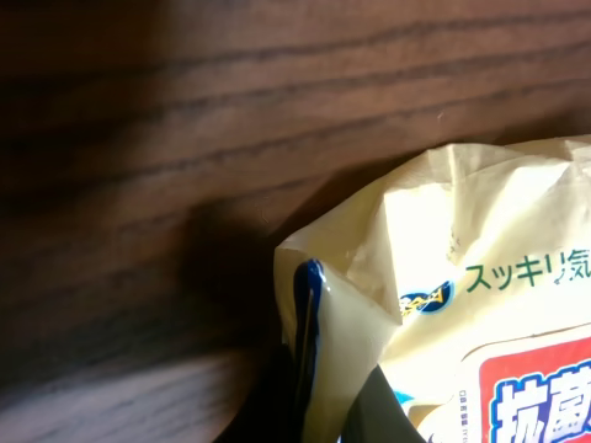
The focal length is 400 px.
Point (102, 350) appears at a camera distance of 74 mm.
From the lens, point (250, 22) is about 61 mm away.
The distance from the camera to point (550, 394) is 104 mm.
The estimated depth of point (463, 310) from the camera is 93 mm.
